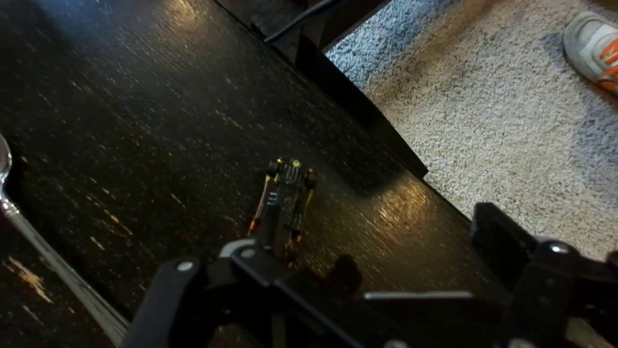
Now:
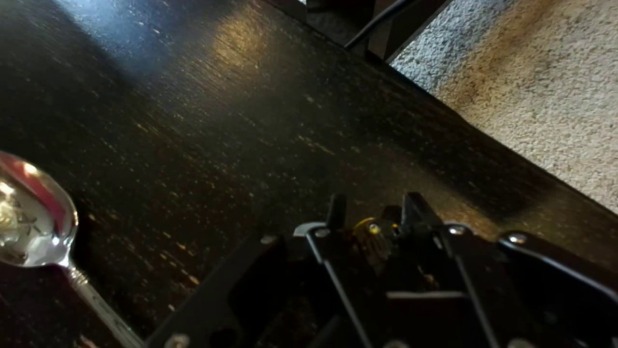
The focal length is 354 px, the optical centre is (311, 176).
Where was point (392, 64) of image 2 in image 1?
[329, 52]
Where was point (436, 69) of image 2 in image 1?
[369, 63]
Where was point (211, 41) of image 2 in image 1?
[147, 16]
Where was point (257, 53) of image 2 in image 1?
[187, 34]
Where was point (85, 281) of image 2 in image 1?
[16, 211]
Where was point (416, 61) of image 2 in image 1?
[353, 52]
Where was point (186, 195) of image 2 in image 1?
[113, 149]
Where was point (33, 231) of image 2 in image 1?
out of view
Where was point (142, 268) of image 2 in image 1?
[68, 204]
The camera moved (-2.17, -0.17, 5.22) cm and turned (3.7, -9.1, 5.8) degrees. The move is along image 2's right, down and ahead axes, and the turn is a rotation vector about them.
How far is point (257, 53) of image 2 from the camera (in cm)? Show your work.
Same point in image 1: (187, 34)
Lens distortion: small
With the camera's turn undone = (187, 34) rotated by (-3.7, 9.1, -5.8) degrees = (238, 75)
Disparity in y = 75 - 53 = 22 px
Pixels from centre = 75 - 176 = -101 px
Depth = (focal length * move down - pixels from centre * move ahead) / disparity = (354 * (-0.17) - (-101) * 5.22) / 22 = (-60.18 - (-527.22)) / 22 = 467.04 / 22 = 21.2 cm
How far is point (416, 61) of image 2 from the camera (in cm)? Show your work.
Same point in image 1: (353, 52)
Lens distortion: small
With the camera's turn undone = (353, 52) rotated by (-3.7, 9.1, -5.8) degrees = (398, 67)
Disparity in x = 398 - 416 = -18 px
Pixels from centre = 398 - 311 = 87 px
Depth = (focal length * move right - pixels from centre * move ahead) / disparity = (354 * (-2.17) - 87 * 5.22) / (-18) = (-768.18 - 454.14) / (-18) = -1222.32 / (-18) = 67.9 cm
